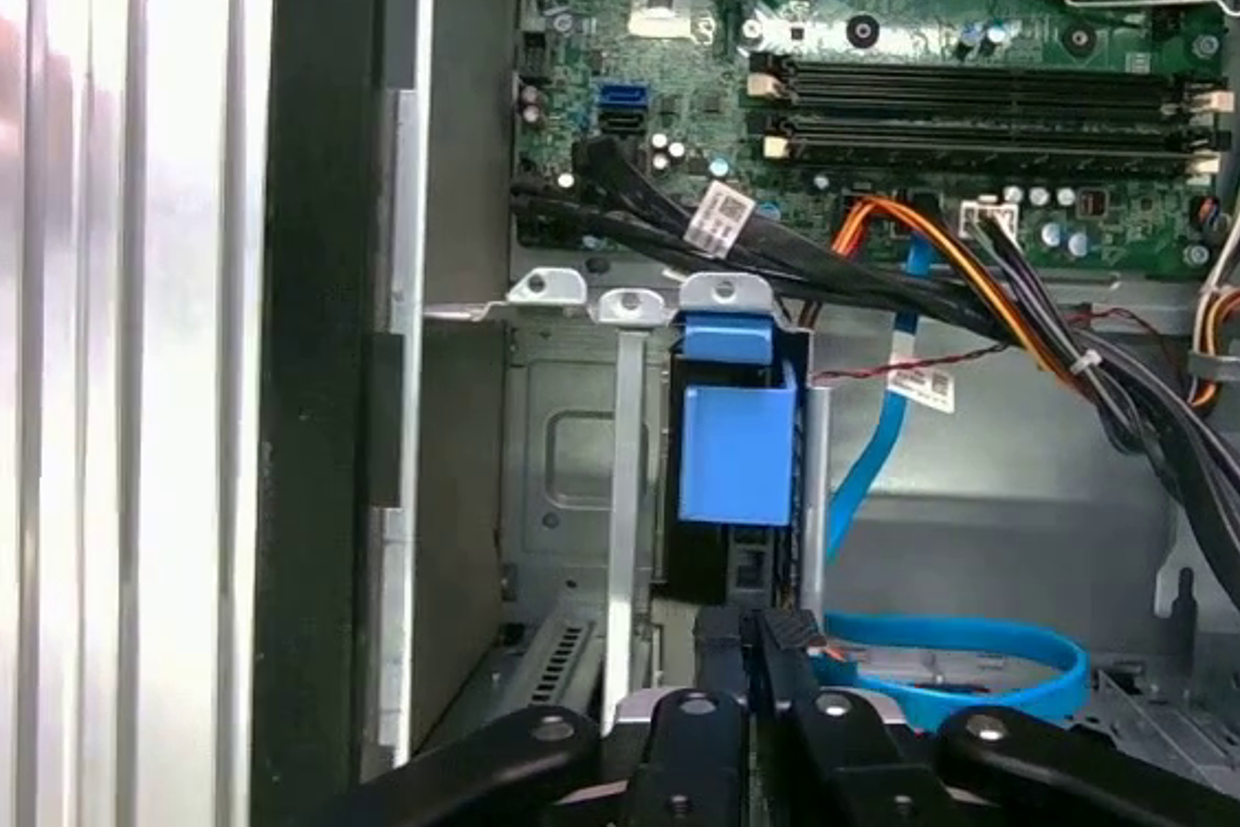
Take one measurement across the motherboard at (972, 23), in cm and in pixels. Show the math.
True span ≈ 24.2 cm
Endpoints: (525, 20), (1224, 25)
Apparent span = √((1224 - 525)² + (25 - 20)²) = 699 px
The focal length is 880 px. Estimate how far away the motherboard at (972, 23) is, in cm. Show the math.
Depth = focal length · true span / apparent span = 880 · 24.2 / 699 = 30.5 cm
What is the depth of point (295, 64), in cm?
15.1
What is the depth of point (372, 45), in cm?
15.2
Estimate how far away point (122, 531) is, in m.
0.335
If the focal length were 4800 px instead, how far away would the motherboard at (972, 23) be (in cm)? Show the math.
Depth = focal length · true span / apparent span = 4800 · 24.2 / 699 = 166.2 cm
